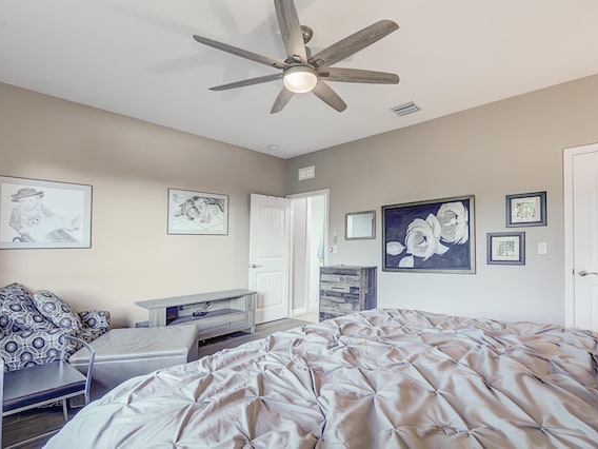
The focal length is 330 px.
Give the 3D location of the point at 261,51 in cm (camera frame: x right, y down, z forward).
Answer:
(-30, -138, 261)

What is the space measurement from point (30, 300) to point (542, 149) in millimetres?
4985

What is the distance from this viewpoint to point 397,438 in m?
0.89

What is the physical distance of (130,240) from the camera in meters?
3.94

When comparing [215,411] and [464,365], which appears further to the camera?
[464,365]

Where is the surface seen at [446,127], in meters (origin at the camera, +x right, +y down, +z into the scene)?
(1.76, -1.16, 3.90)

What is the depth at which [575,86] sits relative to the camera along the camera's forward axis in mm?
3085

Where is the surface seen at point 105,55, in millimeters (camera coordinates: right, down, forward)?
(-1582, -1384, 2692)

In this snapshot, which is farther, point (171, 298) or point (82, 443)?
point (171, 298)

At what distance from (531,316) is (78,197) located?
486 centimetres

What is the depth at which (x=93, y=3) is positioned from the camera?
2.12 meters

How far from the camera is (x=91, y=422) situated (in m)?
1.06

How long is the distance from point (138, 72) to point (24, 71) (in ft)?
3.29

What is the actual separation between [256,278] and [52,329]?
110 inches

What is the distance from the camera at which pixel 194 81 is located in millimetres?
3110

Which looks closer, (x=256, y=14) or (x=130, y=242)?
(x=256, y=14)

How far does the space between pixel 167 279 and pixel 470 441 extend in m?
4.00

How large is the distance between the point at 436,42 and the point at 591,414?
2475 millimetres

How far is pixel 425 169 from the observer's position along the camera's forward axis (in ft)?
13.4

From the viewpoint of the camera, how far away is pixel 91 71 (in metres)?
2.92

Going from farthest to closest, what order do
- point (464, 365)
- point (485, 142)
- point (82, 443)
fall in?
1. point (485, 142)
2. point (464, 365)
3. point (82, 443)

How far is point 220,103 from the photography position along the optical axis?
3.59 m

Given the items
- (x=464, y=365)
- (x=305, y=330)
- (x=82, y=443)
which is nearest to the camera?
(x=82, y=443)
